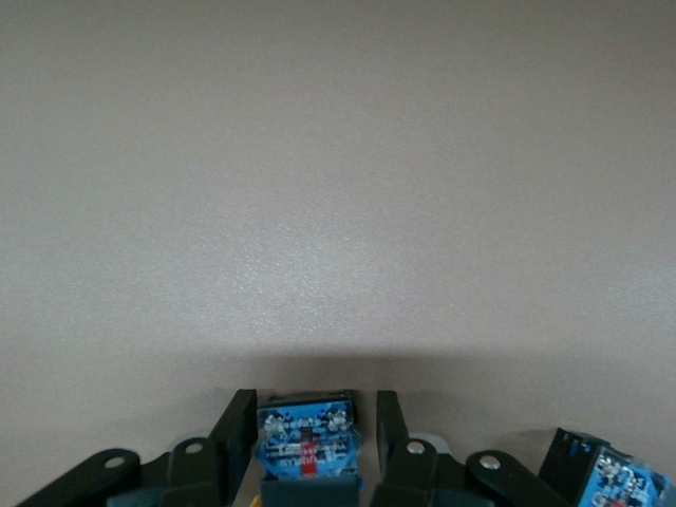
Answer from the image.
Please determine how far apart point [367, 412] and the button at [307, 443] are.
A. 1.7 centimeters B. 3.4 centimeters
B
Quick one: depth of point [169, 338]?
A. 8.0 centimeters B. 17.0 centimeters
B
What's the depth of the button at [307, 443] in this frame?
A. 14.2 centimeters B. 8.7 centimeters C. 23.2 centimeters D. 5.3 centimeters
A
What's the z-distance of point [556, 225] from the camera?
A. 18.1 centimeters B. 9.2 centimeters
A
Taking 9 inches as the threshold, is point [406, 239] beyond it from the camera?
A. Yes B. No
B
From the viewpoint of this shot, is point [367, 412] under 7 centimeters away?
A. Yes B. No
B
